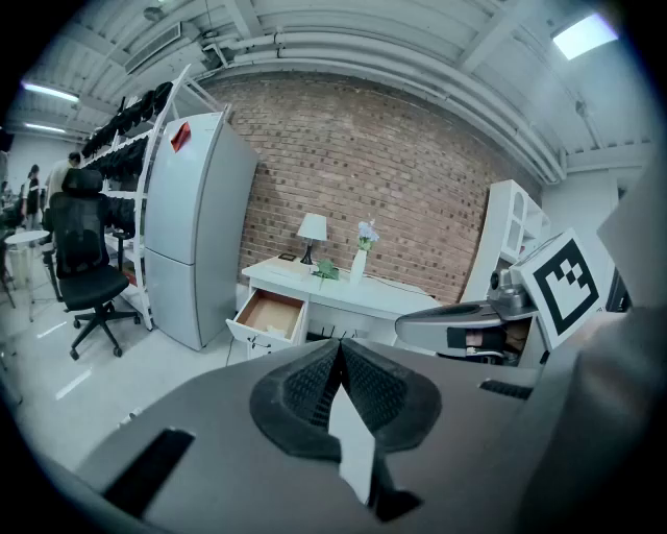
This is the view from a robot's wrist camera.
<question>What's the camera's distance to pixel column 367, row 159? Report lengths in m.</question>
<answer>1.122 metres</answer>
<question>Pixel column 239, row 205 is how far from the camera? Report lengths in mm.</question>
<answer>1036 millimetres</answer>
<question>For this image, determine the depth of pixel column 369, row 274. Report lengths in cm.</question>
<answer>133.3 centimetres</answer>
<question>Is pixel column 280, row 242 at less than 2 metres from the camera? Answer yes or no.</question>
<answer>yes</answer>
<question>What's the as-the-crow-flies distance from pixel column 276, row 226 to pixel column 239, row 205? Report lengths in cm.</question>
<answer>33.9 centimetres</answer>
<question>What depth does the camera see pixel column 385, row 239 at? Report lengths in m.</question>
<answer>1.270 metres</answer>
